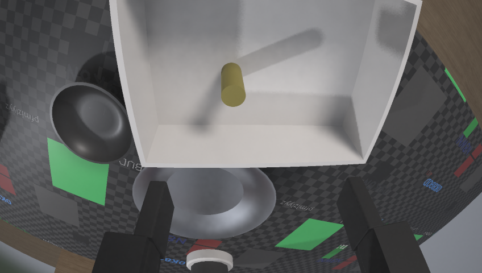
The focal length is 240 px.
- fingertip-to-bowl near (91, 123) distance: 0.194 m
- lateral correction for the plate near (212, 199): 0.043 m left
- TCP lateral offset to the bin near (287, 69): 0.034 m right
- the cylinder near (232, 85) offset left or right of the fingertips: 0.013 m left
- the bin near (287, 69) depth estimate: 0.199 m
